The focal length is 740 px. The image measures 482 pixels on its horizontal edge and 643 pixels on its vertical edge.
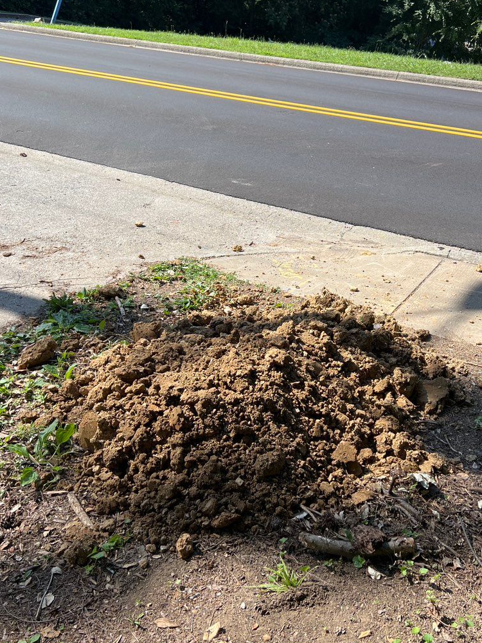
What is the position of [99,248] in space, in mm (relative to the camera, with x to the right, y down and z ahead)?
(-1030, -533, 5416)

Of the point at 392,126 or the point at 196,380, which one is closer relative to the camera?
the point at 196,380

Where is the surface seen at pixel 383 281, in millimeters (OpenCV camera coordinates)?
(974, -273, 5012)

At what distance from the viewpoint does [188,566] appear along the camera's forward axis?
266 centimetres

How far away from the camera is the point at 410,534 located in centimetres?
276

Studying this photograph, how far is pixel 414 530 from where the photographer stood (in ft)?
9.16

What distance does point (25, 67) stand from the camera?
1335cm

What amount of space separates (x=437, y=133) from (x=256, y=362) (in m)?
7.37

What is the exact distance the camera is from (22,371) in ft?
12.3

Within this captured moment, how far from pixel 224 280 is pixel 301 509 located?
224cm

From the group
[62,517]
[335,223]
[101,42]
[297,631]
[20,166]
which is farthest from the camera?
[101,42]

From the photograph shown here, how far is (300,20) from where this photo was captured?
29.9 metres

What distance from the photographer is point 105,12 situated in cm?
3092

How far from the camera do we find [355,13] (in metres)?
30.5

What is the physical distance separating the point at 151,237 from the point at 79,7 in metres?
27.6

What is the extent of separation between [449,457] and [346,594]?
3.09ft

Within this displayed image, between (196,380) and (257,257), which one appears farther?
(257,257)

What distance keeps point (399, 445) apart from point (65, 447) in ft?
4.74

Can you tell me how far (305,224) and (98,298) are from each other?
2197 millimetres

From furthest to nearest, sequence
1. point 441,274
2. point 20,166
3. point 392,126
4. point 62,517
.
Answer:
point 392,126, point 20,166, point 441,274, point 62,517

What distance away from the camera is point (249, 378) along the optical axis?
3298 mm

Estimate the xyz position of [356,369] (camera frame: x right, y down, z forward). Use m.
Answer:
(0.57, 0.23, 3.61)

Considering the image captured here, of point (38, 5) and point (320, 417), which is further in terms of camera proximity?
point (38, 5)
